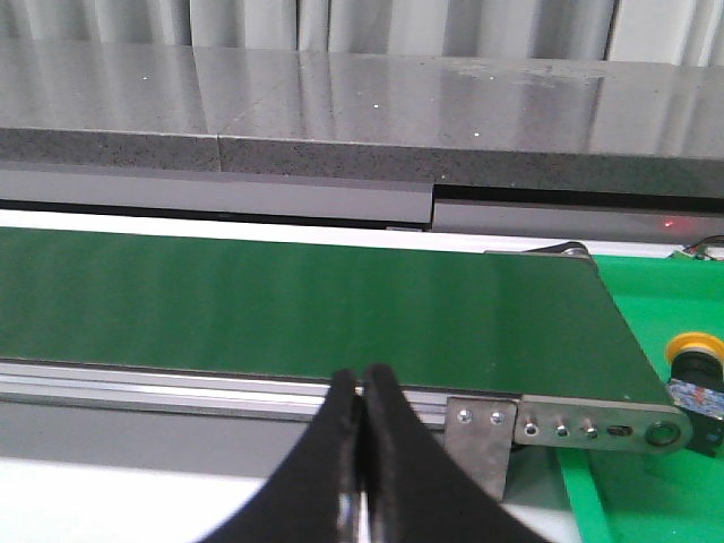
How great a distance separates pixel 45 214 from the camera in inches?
24.13

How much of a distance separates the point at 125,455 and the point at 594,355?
273mm

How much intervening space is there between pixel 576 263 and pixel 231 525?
37.1 centimetres

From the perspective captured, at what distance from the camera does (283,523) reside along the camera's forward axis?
0.209 feet

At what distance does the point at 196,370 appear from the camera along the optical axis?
0.286 meters

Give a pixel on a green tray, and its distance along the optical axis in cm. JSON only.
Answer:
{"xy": [634, 498], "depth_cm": 30.3}

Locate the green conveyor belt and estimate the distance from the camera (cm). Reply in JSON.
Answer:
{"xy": [294, 306], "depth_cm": 33.9}

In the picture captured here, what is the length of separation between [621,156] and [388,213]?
0.757 ft

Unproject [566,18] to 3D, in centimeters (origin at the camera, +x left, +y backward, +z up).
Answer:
(-39.1, -105.7, 45.1)

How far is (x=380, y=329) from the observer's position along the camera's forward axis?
31.9cm

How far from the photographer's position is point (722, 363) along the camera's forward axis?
1.195ft

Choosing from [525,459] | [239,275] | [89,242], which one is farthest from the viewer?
[89,242]

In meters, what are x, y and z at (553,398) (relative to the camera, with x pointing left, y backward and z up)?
(-0.095, -0.271, -0.068)

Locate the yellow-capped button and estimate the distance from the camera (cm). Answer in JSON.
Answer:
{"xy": [696, 369], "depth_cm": 35.7}

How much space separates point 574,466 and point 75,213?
57.0cm

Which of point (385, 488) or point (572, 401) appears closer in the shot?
point (385, 488)

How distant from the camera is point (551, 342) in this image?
0.312 m

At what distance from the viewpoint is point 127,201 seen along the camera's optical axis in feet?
2.023

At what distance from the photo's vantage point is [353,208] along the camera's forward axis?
0.593 metres

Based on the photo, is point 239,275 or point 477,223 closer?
point 239,275
